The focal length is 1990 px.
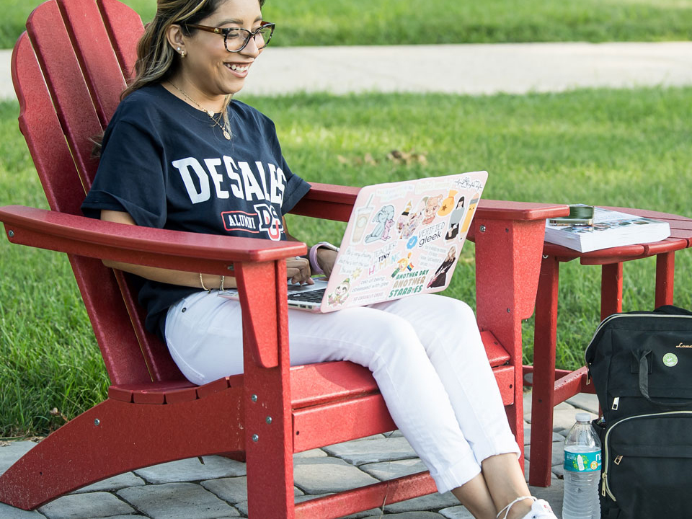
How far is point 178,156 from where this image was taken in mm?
4860

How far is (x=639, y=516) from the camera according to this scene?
15.7ft

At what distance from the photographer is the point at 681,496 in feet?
15.5

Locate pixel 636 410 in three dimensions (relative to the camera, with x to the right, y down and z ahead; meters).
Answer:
(0.71, 0.37, 4.85)

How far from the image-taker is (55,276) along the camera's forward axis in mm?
8097

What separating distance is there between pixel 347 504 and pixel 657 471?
835 mm

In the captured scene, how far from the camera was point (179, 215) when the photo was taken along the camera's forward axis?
15.8ft

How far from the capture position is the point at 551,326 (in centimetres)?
540

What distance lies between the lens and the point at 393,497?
4.54m

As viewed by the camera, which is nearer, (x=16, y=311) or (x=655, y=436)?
(x=655, y=436)

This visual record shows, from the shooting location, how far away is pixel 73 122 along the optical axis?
535 centimetres

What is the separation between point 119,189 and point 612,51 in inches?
776

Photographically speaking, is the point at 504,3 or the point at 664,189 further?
the point at 504,3

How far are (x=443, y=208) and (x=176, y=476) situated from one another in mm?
1468

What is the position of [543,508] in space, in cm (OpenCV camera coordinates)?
(41, 52, 414)

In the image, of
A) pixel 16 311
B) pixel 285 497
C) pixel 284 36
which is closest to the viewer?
pixel 285 497

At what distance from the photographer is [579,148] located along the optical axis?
13.0 m

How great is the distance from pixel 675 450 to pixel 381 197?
1.09m

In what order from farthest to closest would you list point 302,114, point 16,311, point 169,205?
point 302,114 → point 16,311 → point 169,205

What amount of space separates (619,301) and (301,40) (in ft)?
59.8

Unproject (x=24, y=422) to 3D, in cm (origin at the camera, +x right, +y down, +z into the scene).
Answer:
(-98, 50, 607)

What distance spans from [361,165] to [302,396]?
7.73m
